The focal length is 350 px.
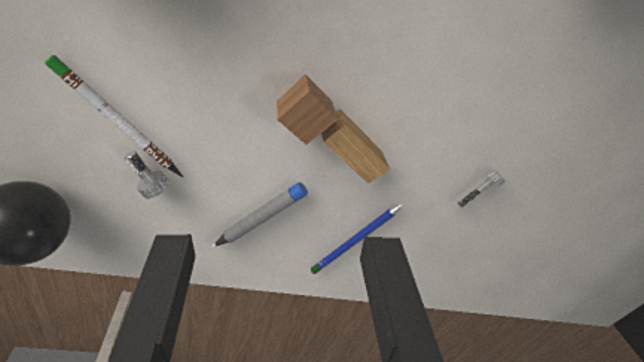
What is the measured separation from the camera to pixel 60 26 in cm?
19.9

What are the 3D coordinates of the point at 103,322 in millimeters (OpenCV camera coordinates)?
(-1102, 705, 1624)

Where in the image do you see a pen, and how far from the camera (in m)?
[109,112], 0.231 m

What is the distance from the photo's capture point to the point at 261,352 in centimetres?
195.7

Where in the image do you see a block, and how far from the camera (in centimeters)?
(354, 148), 25.9 centimeters

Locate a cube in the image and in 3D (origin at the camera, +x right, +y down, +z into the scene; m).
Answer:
[305, 110], at (-0.014, -0.046, 0.230)

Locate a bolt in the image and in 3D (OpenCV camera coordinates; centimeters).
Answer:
[149,181], at (-13.9, 0.0, 26.2)

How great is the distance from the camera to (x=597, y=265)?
43.1cm

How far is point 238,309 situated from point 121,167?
155.6 cm

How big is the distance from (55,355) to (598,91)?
2.385 meters

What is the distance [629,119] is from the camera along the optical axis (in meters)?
0.306

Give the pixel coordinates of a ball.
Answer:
[18, 222]

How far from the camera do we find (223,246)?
343mm

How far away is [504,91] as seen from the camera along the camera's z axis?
0.901ft

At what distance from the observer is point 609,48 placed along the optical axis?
10.42 inches

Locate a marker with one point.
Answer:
(263,213)

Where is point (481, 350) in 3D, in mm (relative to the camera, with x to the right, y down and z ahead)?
(880, 975, 2175)

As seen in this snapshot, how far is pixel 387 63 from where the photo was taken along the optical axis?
24.7 cm
